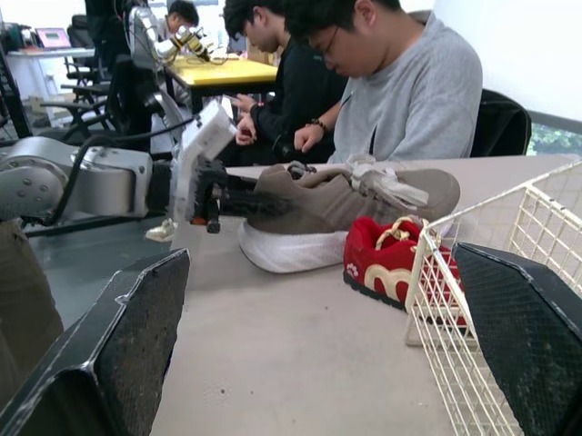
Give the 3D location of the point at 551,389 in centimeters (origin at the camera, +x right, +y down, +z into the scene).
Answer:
(4.8, 3.1, 6.4)

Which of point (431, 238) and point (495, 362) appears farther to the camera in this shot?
point (431, 238)

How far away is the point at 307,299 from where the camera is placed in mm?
337

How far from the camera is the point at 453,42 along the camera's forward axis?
27.95 inches

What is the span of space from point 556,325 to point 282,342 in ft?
0.816

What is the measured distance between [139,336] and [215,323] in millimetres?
252

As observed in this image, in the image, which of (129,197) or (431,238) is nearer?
(431,238)

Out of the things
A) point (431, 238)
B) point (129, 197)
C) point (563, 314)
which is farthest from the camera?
point (129, 197)

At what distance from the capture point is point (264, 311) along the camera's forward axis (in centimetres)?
32.4

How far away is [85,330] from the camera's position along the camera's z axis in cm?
6.1

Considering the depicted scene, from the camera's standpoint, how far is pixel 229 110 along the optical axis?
0.322m

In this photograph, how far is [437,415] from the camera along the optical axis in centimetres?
23.5

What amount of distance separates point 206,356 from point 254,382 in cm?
4.6

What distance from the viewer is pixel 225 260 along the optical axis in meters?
0.391

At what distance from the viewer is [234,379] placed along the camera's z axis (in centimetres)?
26.1

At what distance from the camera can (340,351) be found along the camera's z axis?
28.1 cm

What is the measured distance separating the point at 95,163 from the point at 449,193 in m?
0.354

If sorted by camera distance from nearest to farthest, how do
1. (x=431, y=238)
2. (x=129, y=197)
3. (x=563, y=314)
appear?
(x=563, y=314)
(x=431, y=238)
(x=129, y=197)

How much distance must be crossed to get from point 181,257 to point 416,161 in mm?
681

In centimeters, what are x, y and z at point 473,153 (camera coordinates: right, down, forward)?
(40.8, -14.9, 79.0)

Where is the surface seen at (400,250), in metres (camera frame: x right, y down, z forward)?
(0.094, 0.026, 0.306)

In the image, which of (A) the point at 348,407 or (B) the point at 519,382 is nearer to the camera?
(B) the point at 519,382

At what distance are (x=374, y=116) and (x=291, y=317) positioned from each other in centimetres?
64.6
